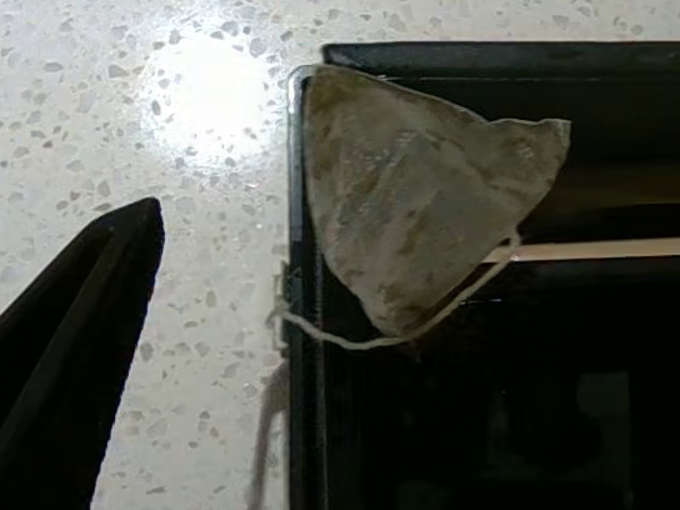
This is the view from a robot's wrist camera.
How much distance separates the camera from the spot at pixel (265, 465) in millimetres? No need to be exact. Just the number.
217

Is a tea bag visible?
Yes

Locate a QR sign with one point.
QR sign not visible

